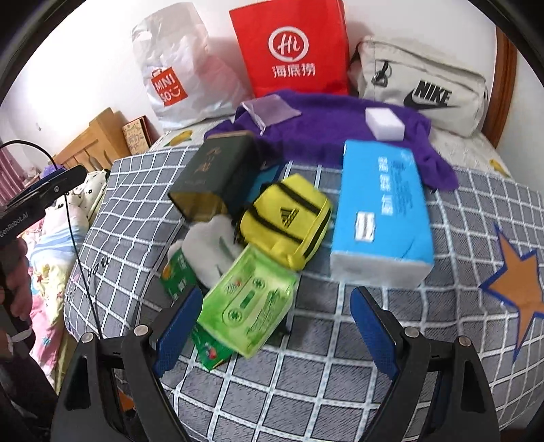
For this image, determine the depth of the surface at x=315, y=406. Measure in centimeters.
12.9 cm.

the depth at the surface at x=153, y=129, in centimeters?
71.6 cm.

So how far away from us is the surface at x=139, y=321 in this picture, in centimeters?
19.5 cm.

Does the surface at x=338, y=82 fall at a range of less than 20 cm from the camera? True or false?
False.

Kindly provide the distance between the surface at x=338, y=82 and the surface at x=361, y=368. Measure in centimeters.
48.4 cm.

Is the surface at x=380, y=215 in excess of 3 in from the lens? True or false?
True.

